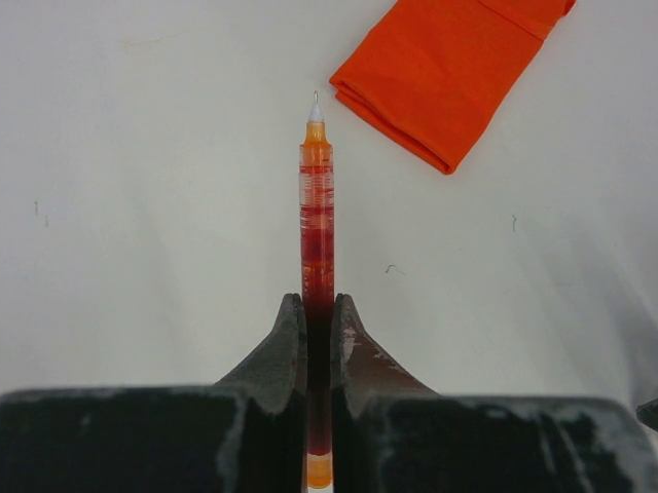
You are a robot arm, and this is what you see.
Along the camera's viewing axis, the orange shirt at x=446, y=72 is 458 millimetres out.
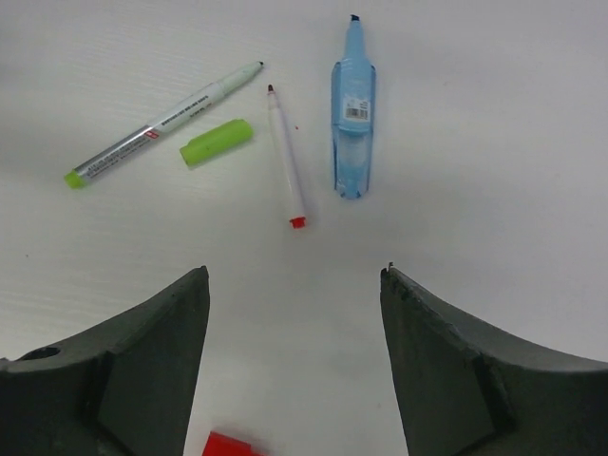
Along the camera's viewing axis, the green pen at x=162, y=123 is 228 millimetres out.
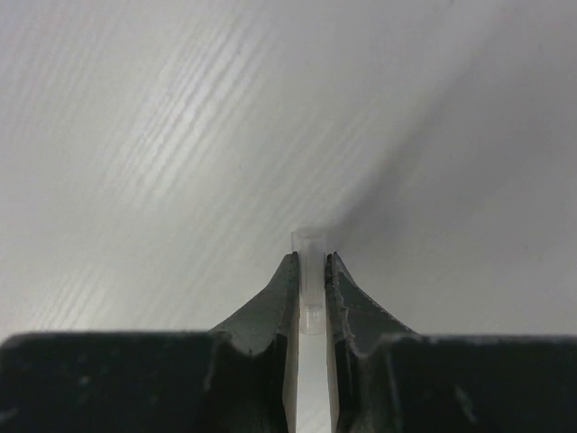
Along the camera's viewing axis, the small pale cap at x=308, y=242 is 151 millimetres out.
